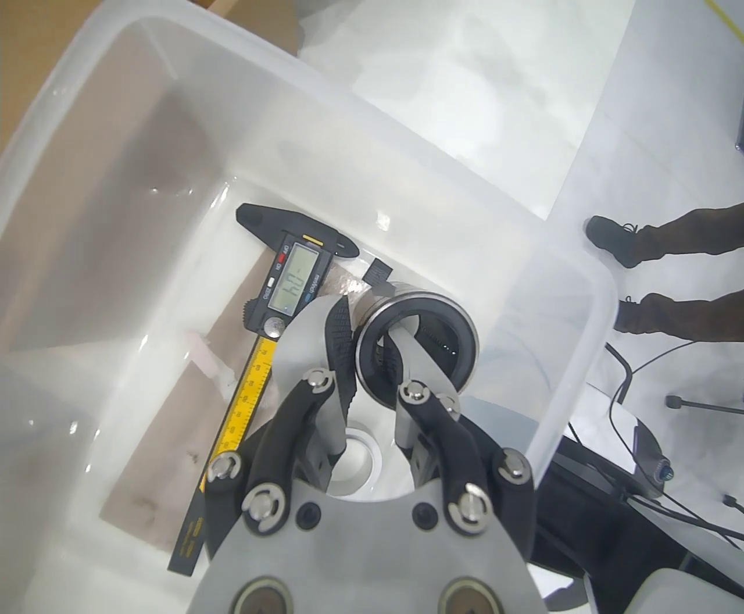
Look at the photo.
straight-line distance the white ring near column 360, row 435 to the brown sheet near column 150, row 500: 13.8 cm.
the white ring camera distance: 17.9 cm.
